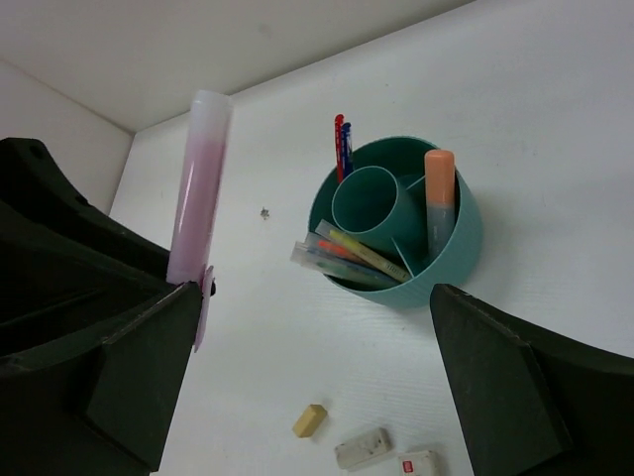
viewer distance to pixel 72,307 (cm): 15
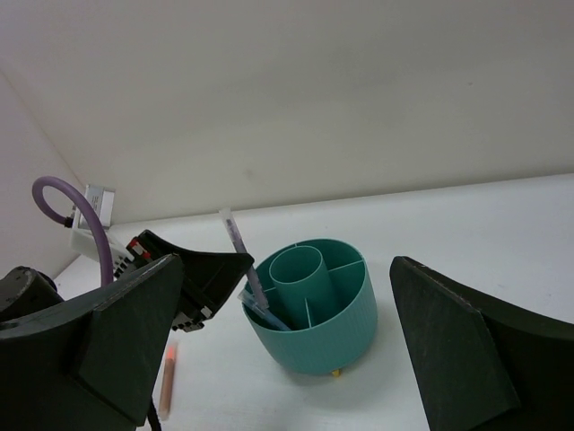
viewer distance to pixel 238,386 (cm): 42
